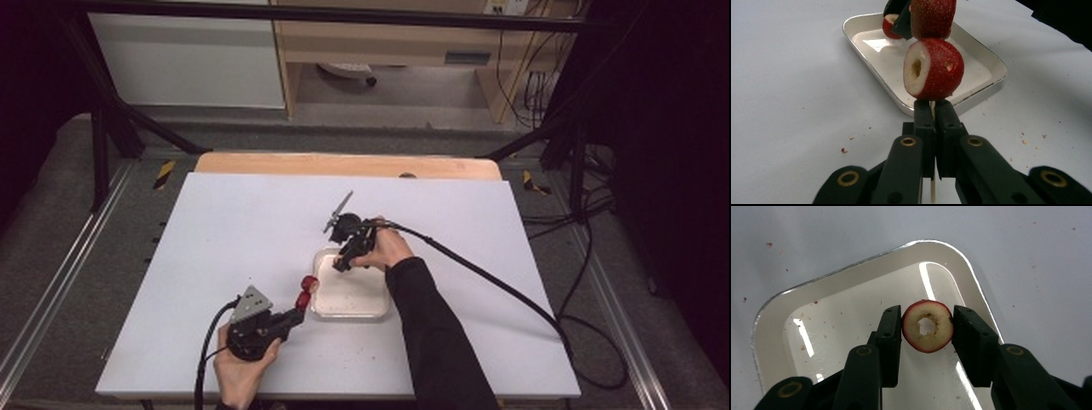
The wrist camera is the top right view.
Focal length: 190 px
distance camera the surface at (x=836, y=8) -> 24.5 cm.
Between the surface at (x=932, y=98) and the surface at (x=1006, y=8), which is nearer the lens? -> The surface at (x=932, y=98).
Which one is less deep in the scene, the surface at (x=874, y=90) or the surface at (x=923, y=82)? -> The surface at (x=923, y=82).
The surface at (x=809, y=126) — depth? -> 13.5 cm.
Please verify whether the lens is less than 20 cm from the surface at (x=810, y=155). (yes/no) -> Yes.
If you measured straight from the surface at (x=810, y=155) to the surface at (x=836, y=8) with a ruler, what would you get? -> 20.6 cm.
